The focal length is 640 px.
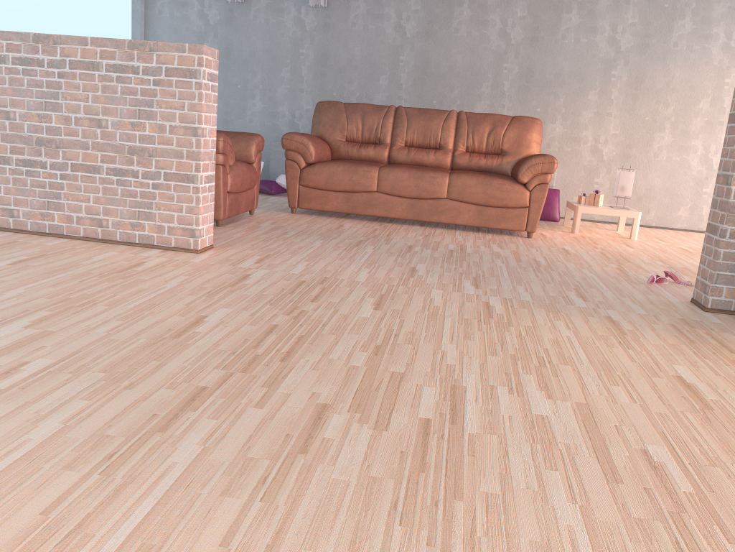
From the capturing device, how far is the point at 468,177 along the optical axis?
4.98 meters

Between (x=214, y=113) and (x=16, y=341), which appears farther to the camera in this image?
(x=214, y=113)

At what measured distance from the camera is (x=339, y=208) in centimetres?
517

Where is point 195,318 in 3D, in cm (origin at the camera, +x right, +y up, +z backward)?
(-62, -15, -229)

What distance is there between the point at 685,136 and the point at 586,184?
1016 mm

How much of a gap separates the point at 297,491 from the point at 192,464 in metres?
0.24

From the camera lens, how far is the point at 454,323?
2.50 meters

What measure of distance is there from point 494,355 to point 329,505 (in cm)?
108

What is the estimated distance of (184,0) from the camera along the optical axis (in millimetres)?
6742

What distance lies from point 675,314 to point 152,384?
236cm

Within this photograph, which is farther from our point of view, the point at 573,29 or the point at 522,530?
the point at 573,29

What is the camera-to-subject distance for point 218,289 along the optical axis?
2.71 metres

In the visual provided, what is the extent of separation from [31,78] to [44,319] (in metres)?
1.81

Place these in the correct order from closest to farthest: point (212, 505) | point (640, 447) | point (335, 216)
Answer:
1. point (212, 505)
2. point (640, 447)
3. point (335, 216)

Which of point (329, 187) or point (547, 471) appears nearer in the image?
point (547, 471)

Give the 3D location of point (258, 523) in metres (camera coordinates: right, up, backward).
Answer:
(-0.20, -0.44, -1.14)

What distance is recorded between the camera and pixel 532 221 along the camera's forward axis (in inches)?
195

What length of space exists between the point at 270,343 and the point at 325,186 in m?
3.19

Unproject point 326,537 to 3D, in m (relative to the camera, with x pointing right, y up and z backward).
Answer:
(-0.07, -0.46, -1.12)

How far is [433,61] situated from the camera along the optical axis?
6488mm

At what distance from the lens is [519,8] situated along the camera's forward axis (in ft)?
20.6

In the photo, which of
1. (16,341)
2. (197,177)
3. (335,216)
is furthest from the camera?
(335,216)

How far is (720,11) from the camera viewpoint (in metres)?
6.01
